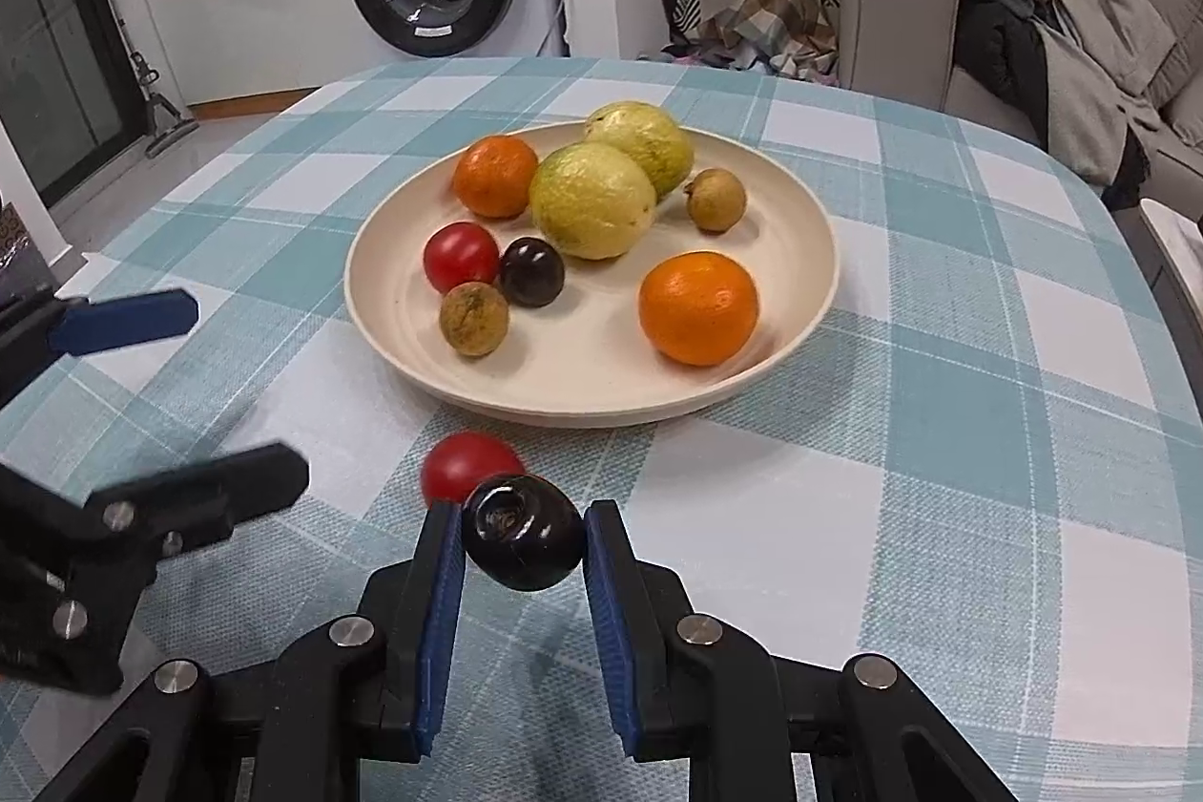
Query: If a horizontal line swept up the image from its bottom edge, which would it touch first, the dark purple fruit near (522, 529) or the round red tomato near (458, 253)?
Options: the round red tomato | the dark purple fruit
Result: the dark purple fruit
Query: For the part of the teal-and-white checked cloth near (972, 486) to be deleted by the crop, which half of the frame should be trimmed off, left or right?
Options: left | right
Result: right
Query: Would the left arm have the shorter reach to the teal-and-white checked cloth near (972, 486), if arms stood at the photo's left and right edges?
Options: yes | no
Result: no
